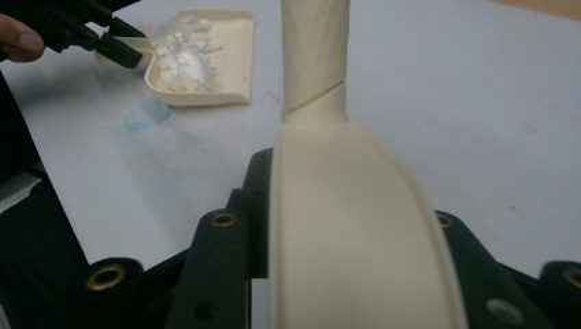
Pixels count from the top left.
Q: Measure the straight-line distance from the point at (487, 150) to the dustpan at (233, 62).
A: 27.1cm
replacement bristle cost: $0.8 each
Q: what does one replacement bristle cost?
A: $0.8
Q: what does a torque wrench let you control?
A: how tightly a fastener is turned
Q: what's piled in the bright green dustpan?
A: white crumpled bits, but the dustpan is cream
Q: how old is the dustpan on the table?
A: can't tell from the photo
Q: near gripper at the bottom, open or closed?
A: looks closed on an object
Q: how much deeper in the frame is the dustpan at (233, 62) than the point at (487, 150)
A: 11.9cm
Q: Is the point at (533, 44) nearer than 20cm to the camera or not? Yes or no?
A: no
